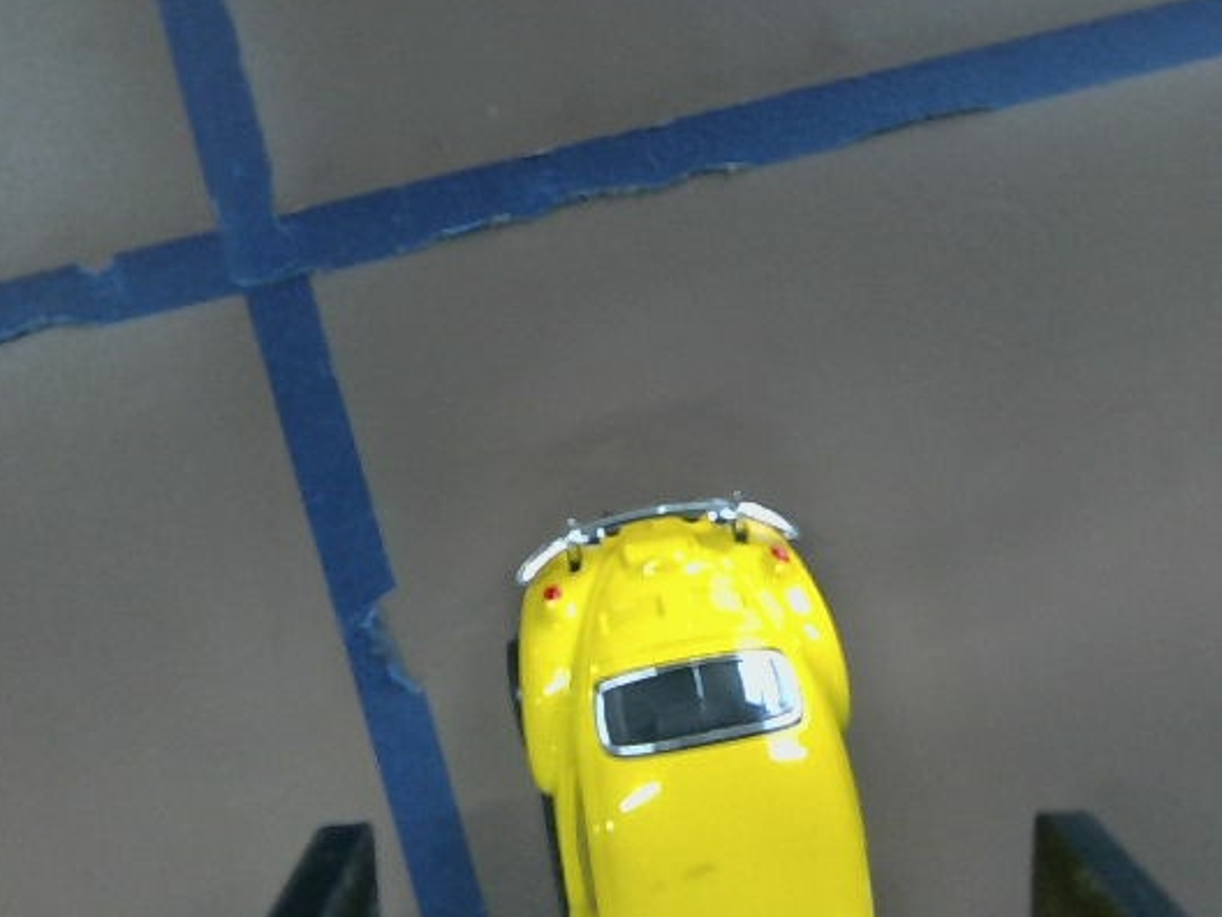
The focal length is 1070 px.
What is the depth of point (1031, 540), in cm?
17.3
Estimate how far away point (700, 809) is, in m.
0.139
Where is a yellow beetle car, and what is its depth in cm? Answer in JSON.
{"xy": [676, 661], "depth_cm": 14.4}
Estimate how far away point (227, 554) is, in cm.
16.5
